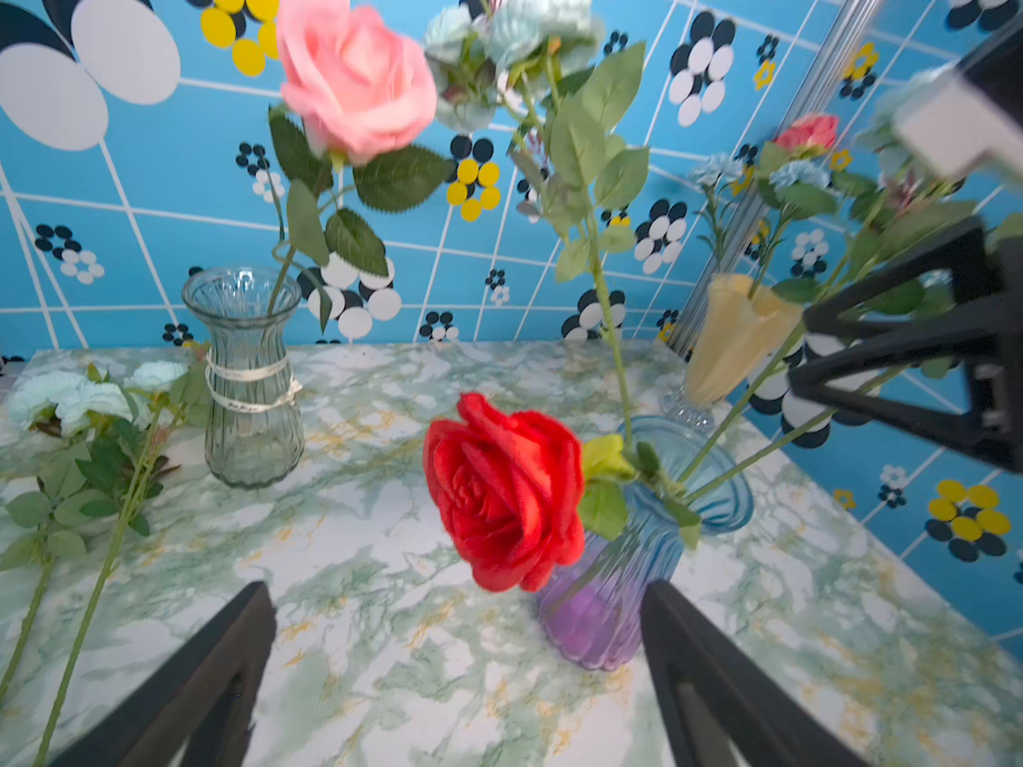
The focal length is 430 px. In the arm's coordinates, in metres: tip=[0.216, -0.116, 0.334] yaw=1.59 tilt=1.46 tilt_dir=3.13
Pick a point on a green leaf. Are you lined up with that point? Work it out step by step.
Green leaf: pixel (401, 177)
Spot straight below the gripper: below the picture
Offset right in the picture ≈ -0.035 m
Offset up in the picture ≈ 0.204 m
Picture right, in the arm's axes = (cos(yaw), sin(yaw)) = (cos(1.59), sin(1.59)) = (-0.019, 1.000)
Picture up, in the arm's axes = (-sin(yaw), cos(yaw)) = (-1.000, -0.019)
Move = offset right × picture right + offset up × picture up = -0.035 × (-0.019, 1.000) + 0.204 × (-1.000, -0.019) = (-0.203, -0.039) m
Goal = tip + move = (0.216, -0.116) + (-0.203, -0.039) = (0.013, -0.155) m
Length of the move = √((-0.203)² + (-0.039)²) = 0.207 m
Lined up (within 0.02 m)? 0.207 ≥ 0.02, so no
